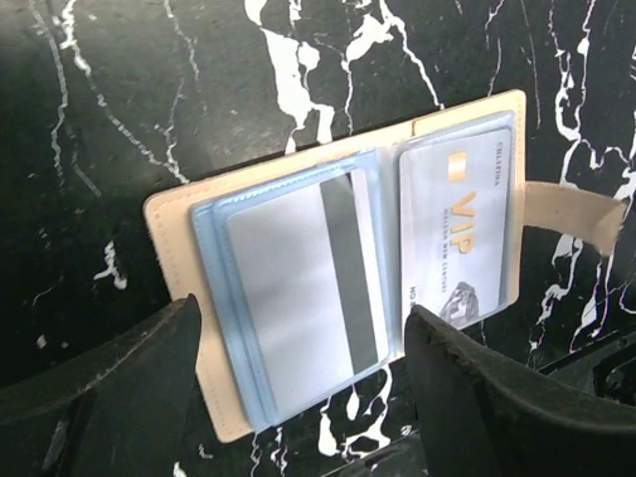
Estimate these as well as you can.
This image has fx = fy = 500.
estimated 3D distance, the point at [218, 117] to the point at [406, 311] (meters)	0.11
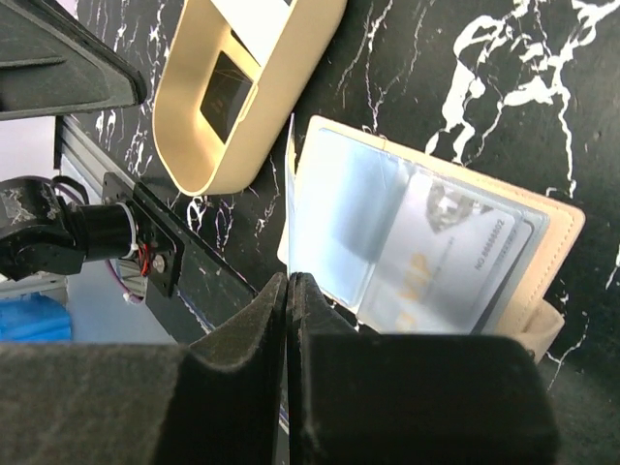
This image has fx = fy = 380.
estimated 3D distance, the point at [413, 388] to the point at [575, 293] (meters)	0.16
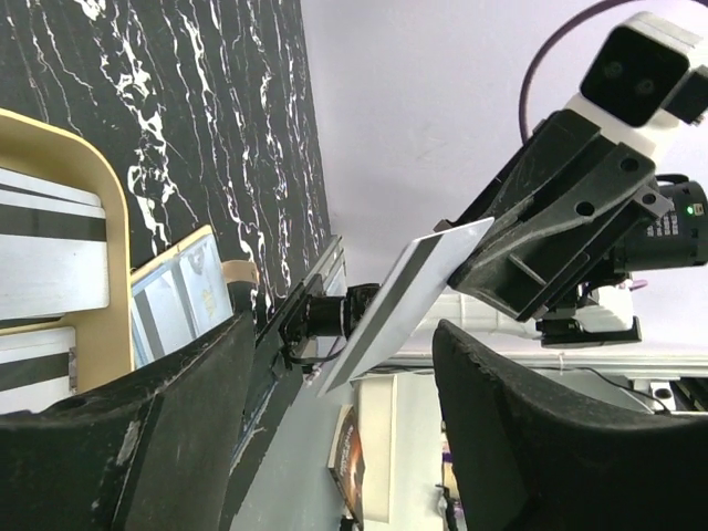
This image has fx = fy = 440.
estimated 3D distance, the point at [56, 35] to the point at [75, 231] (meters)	0.12
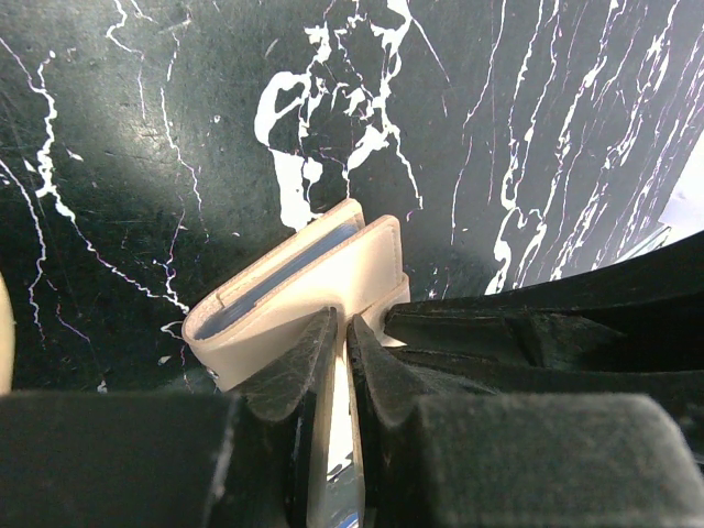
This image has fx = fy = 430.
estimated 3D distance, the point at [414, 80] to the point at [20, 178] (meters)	0.12
